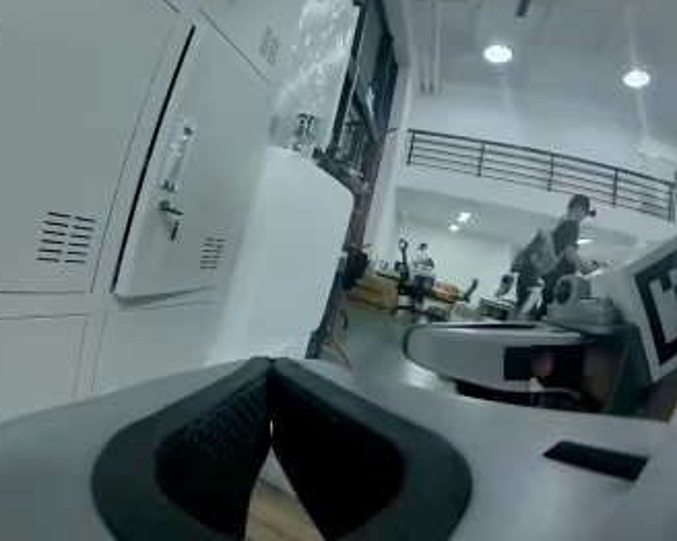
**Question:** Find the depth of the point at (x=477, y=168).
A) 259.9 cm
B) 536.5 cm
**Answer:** B)

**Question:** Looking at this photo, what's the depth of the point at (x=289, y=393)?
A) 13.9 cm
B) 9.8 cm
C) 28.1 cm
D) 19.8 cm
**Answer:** B)

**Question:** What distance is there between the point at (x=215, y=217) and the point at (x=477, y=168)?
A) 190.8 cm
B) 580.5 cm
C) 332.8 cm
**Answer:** B)

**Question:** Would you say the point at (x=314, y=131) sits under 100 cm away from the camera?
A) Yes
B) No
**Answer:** A)

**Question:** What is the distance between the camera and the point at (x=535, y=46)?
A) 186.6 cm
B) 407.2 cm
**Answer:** B)

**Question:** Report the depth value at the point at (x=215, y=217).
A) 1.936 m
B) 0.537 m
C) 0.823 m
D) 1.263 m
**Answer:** B)

